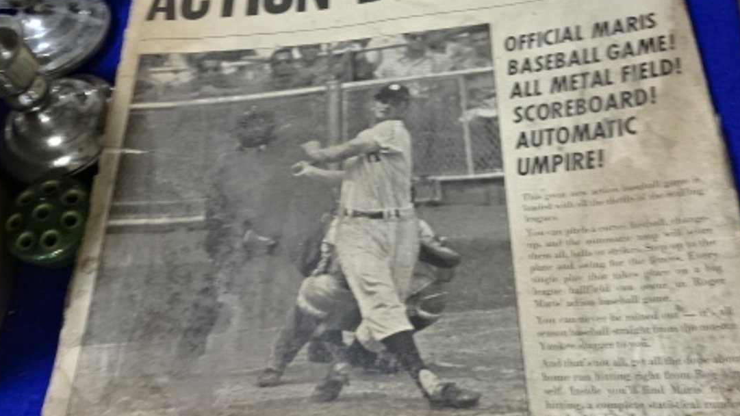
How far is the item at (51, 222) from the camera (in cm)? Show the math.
Endpoints: (50, 179), (50, 267)
True size ≈ 5.9 cm
Size in the image = 267 − 179 = 88 px
Focal length ≈ 720 px
Depth = focal length × true size ÷ size in the image = 720 × 5.9 ÷ 88 = 48.3 cm
